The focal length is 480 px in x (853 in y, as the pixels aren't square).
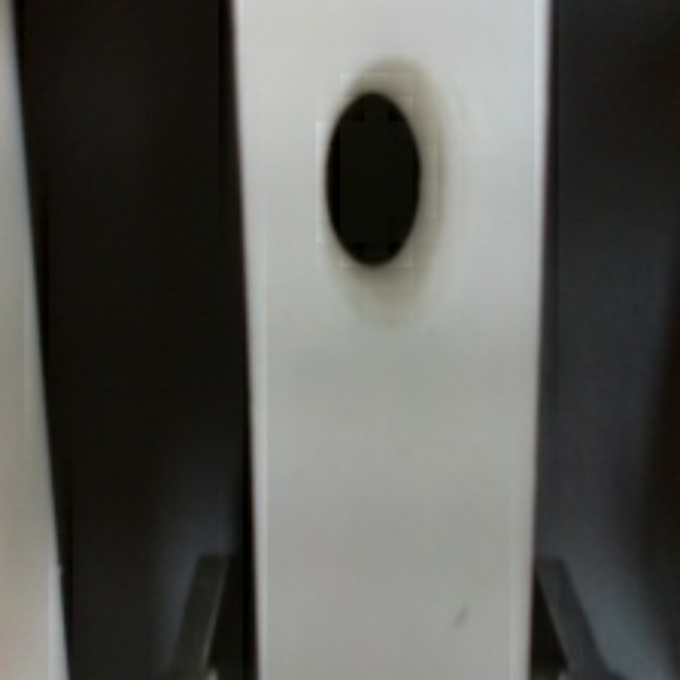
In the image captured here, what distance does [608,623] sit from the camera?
0.285 ft

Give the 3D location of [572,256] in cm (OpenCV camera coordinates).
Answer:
(3.8, -0.7, 8.0)

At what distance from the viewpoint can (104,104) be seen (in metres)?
0.080

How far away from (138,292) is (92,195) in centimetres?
1.2

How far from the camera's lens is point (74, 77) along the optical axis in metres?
0.079

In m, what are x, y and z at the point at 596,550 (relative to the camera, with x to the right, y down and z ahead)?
(0.045, 0.022, 0.085)

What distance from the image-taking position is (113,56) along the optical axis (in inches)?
3.11

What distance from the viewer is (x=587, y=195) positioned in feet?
0.260

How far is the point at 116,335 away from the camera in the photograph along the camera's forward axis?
8.4 centimetres

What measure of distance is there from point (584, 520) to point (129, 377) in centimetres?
8.1

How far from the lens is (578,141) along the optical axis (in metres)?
0.078

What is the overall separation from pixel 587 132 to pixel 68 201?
0.086 m

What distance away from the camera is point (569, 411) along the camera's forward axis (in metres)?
0.083

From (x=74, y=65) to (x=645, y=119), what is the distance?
0.093m

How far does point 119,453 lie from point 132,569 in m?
0.012

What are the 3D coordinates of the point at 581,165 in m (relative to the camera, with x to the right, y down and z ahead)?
(0.039, -0.016, 0.079)

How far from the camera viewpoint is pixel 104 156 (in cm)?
8.1
